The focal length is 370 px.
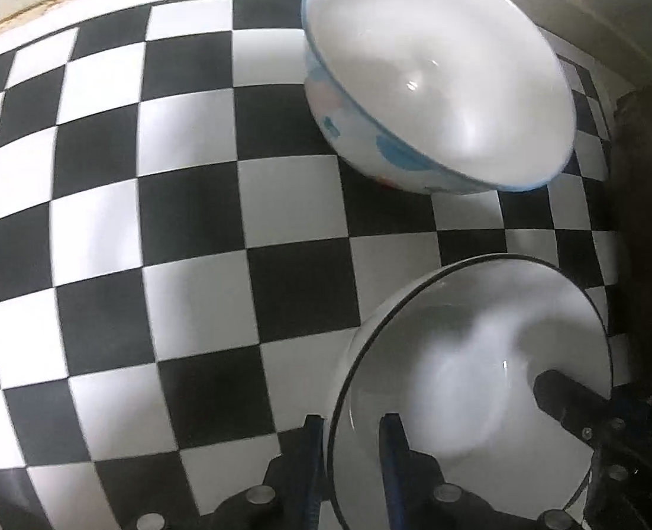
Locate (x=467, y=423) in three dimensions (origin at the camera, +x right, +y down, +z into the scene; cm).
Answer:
(6.5, 7.1, 14.7)

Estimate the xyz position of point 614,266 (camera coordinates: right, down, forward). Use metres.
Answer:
(0.192, -0.009, 0.189)

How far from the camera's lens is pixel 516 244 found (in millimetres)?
189

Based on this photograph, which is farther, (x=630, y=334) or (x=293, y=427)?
(x=630, y=334)

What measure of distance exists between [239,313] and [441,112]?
0.140 metres

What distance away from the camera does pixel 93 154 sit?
13.2 centimetres

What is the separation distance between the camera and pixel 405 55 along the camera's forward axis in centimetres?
17.0

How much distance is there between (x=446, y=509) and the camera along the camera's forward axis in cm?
6.0

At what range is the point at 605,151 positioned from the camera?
0.690 feet

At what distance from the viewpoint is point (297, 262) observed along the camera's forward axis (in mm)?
153

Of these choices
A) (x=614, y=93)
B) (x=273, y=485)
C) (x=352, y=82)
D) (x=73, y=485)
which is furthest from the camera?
(x=614, y=93)

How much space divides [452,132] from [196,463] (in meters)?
0.197

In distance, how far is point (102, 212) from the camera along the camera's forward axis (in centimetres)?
13.1

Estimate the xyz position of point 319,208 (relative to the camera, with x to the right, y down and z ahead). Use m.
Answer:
(-0.003, -0.025, 0.158)

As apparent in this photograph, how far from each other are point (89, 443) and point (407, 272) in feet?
0.540

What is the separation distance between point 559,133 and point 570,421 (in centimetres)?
11.5

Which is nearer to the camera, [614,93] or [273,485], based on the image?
[273,485]

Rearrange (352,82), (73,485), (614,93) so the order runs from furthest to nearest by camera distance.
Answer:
(614,93)
(352,82)
(73,485)

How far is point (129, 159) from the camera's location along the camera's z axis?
13.6 centimetres

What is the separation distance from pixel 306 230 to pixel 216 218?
3.9 cm

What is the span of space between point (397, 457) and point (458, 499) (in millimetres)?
23

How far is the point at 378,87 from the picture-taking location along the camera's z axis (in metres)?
0.170

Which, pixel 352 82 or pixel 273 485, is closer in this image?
pixel 273 485
